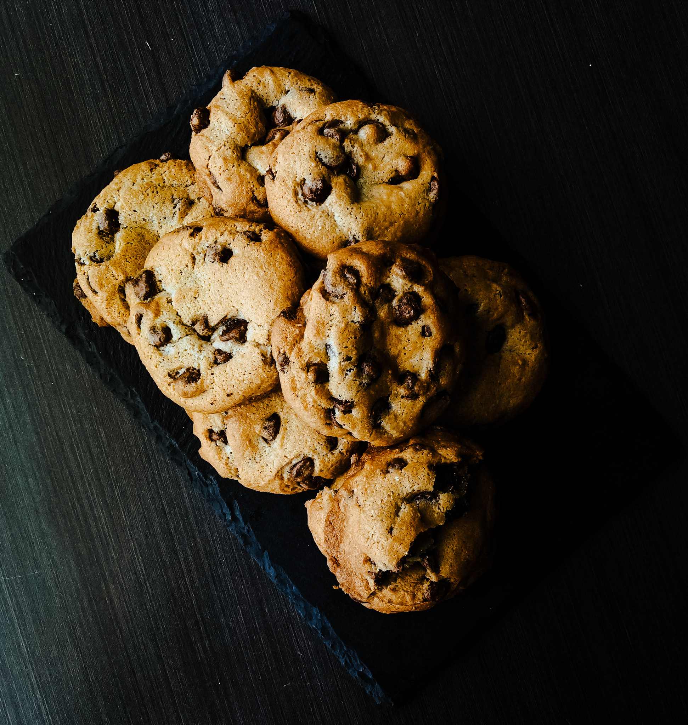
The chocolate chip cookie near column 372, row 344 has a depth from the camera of 0.31m.
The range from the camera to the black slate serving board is 0.39m.
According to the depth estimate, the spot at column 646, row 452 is 0.39m from the camera.
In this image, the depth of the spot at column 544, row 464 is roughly 0.39m.
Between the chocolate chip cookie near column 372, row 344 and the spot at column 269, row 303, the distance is 0.05m.
